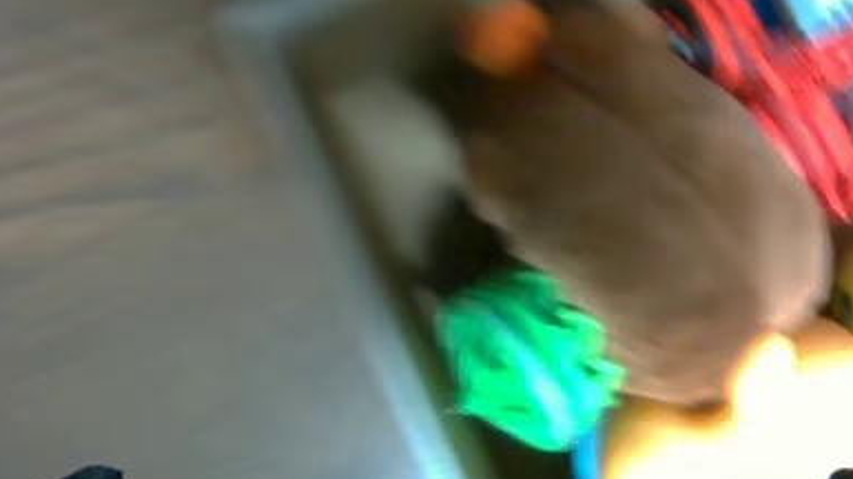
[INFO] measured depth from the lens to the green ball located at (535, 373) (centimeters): 19
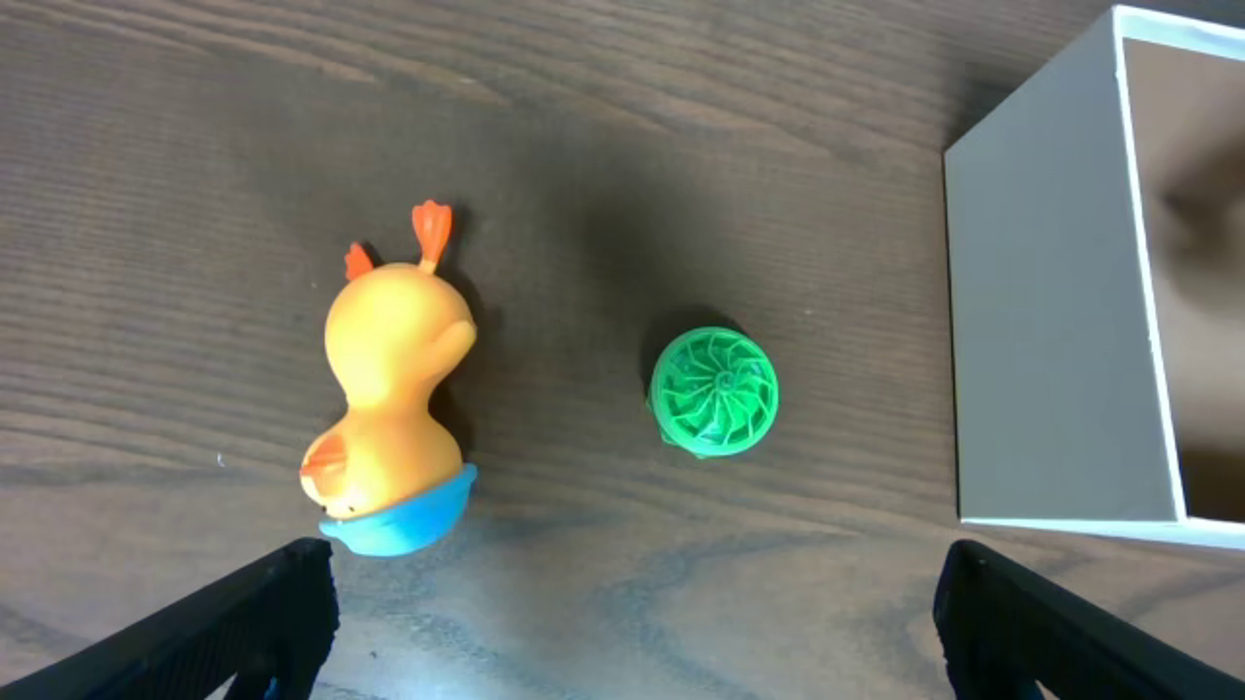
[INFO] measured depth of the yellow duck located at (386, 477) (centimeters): 20
